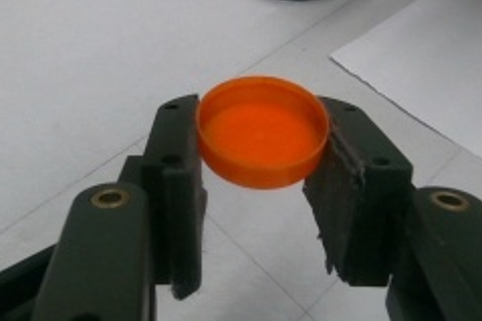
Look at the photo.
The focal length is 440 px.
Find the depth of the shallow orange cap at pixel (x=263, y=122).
Somewhere near 8.8 cm.
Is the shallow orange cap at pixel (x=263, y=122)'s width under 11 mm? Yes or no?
No
